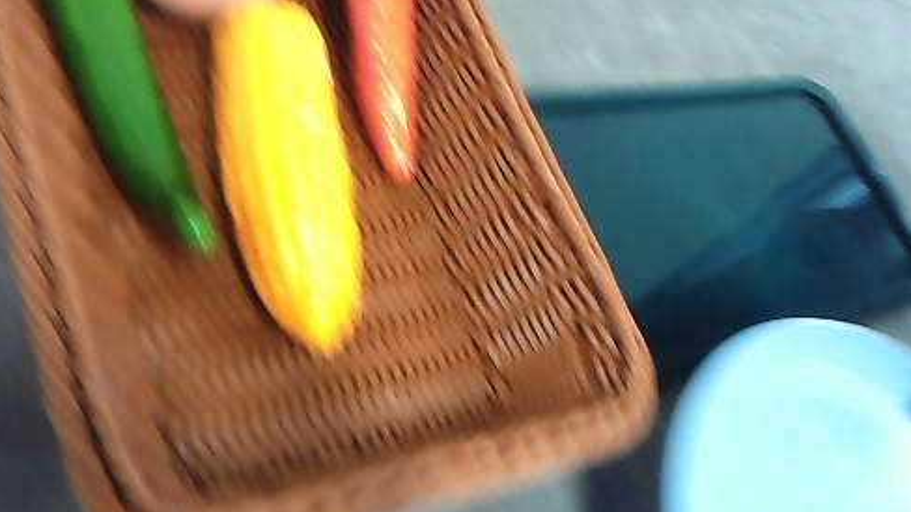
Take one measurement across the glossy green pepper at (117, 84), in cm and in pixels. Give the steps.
Physical size ~ 2.9 cm
Edges: (78, 98), (154, 72)
Size in pixels = sqrt((154 - 78)**2 + (98 - 72)**2) = 80 px
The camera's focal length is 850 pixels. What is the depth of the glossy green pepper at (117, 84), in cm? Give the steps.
Distance = focal length * physical size / size in pixels = 850 * 2.9 / 80 = 30.8 cm
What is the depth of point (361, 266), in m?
0.35
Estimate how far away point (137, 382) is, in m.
0.28
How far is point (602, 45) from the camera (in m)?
0.50
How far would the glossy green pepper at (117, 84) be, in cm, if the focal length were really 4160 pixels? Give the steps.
Distance = focal length * physical size / size in pixels = 4160 * 2.9 / 80 = 150.8 cm
